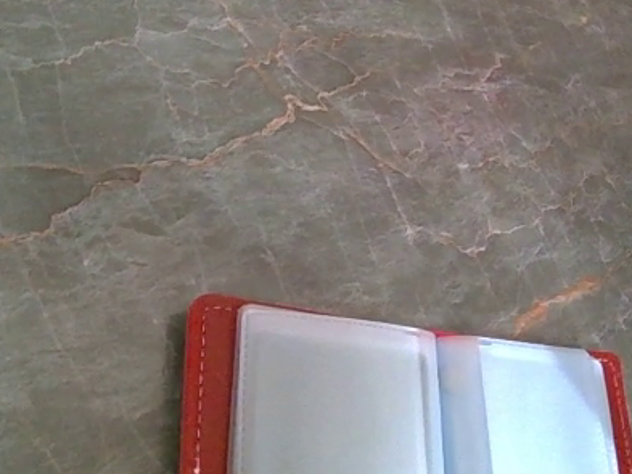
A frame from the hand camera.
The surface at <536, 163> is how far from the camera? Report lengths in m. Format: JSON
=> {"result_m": 0.244}
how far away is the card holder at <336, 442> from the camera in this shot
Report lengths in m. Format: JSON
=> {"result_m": 0.147}
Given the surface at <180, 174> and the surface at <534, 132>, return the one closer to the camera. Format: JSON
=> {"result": "surface at <180, 174>"}
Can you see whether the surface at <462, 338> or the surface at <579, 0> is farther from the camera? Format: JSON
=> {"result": "surface at <579, 0>"}
